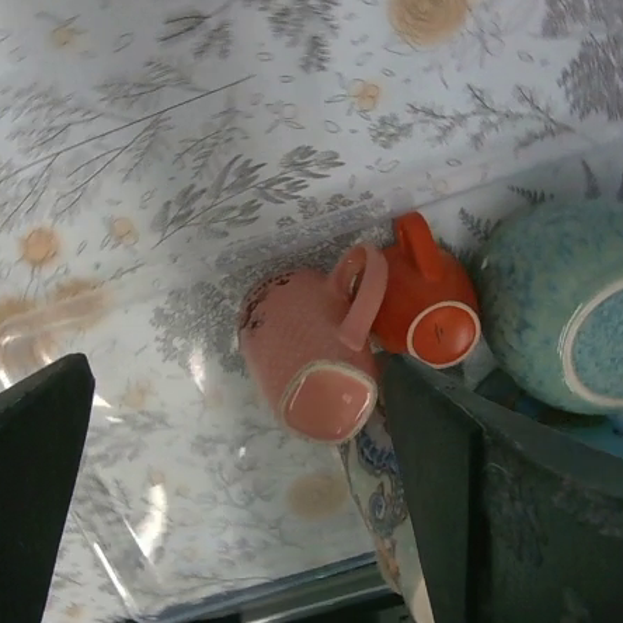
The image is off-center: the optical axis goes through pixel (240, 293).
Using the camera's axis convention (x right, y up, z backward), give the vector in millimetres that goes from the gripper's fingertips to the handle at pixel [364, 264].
(62, 32, -151)
